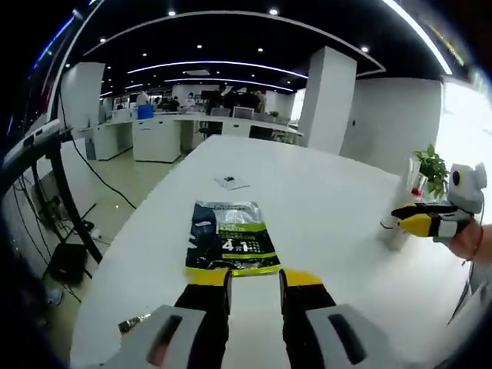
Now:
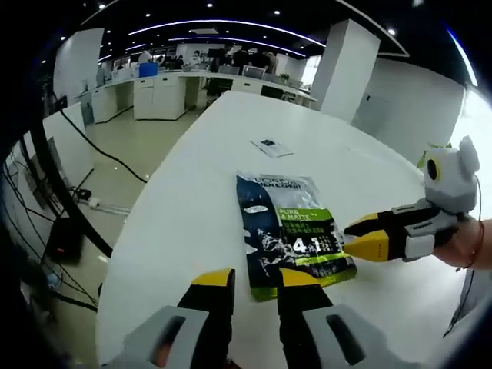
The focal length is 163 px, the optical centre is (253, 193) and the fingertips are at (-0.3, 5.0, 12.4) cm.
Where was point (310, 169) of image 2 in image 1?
[261, 197]
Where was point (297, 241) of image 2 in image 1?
[227, 243]
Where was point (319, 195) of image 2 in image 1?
[260, 214]
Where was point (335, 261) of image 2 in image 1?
[259, 259]
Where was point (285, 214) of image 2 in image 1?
[224, 227]
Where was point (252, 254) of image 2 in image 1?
[191, 250]
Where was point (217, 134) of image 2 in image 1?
[191, 174]
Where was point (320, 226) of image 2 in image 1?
[252, 235]
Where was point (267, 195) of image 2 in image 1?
[213, 215]
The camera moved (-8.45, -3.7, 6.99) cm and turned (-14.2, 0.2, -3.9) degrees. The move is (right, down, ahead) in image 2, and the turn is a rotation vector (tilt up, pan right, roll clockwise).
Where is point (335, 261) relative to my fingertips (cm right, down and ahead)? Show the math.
In image 1: (259, 259)
Lens distortion: too large to triangulate
Depth ≈ 14.6 cm
Right of the camera ≈ 8.8 cm
Down from the camera ≈ 7.2 cm
From the fingertips = (right, down, depth) − fingertips = (8.8, 7.2, 14.6) − (-0.3, 5.0, 12.4) = (9.1, 2.2, 2.2) cm
Between the fingers? no
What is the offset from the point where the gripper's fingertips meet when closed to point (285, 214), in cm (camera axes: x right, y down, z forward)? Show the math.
In image 1: (224, 227)
Lens distortion: small
With the camera's turn undone = (224, 227) rotated by (14.2, -0.2, 3.9) degrees = (223, 184)
Parallax in x = 223 − 285 = -62 px
Pixels from centre = 223 − 253 = -30 px
Depth = (focal length × move right − pixels from centre × move ahead) / parallax = (163 × (-8.45) − (-30) × 6.99) / (-62) = (-1377.35 − (-209.7)) / (-62) = -1167.65 / (-62) = 18.8 cm
Right of the camera = (x − centre x) × depth / focal length = (285 − 253) × 18.8 / 163 = 3.7 cm
Down from the camera = (y − centre y) × depth / focal length = (214 − 193) × 18.8 / 163 = 2.4 cm
From the fingertips = (right, down, depth) − fingertips = (3.7, 2.4, 18.8) − (-0.3, 5.0, 12.4) = (4.0, -2.6, 6.4) cm
Between the fingers? no
